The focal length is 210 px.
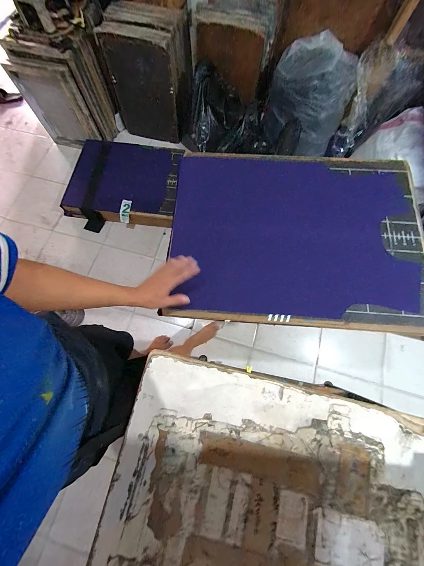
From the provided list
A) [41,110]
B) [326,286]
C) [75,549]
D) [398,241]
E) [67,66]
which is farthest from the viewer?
[41,110]

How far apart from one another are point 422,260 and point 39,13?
225.4 centimetres

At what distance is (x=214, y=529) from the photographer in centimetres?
48.5

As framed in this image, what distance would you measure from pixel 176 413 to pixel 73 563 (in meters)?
1.476

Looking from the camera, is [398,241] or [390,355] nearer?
[398,241]

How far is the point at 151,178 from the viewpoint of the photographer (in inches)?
61.62

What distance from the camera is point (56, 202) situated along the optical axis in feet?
5.367

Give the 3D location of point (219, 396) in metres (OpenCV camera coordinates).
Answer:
(0.021, 0.302, 0.553)

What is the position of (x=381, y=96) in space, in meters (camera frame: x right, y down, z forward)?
(1.093, -1.202, 1.345)

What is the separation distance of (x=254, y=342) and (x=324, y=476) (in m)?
0.825

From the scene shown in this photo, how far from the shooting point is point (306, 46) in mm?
1396

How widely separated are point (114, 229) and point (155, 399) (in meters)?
1.371

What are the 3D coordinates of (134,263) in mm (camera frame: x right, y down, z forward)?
(-563, -140, 1503)

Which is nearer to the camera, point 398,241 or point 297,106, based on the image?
point 398,241

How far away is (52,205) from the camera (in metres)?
1.619

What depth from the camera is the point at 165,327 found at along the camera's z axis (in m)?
1.394

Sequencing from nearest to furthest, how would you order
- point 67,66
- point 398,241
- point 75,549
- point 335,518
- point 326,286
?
point 335,518 → point 398,241 → point 326,286 → point 75,549 → point 67,66

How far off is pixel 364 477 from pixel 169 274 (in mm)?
685

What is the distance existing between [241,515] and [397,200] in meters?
1.012

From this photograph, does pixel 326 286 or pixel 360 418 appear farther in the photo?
pixel 326 286

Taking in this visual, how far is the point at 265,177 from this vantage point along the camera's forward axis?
0.764 m

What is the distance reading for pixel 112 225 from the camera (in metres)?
1.570

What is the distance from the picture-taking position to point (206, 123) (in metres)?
1.547
